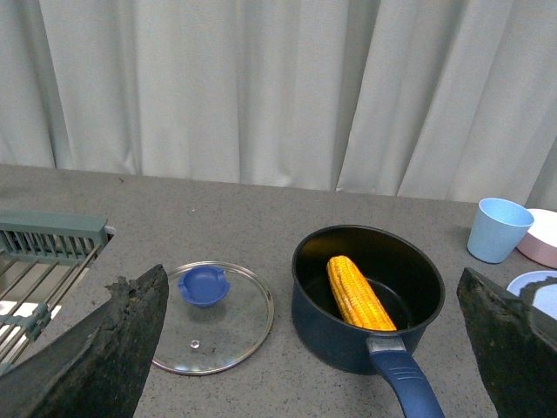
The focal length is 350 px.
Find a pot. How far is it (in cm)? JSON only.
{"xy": [348, 331], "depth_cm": 33.4}
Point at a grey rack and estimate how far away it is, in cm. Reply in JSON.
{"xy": [43, 252], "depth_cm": 60.9}
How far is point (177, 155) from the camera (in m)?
0.694
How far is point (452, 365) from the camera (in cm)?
39.4
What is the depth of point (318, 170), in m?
0.687
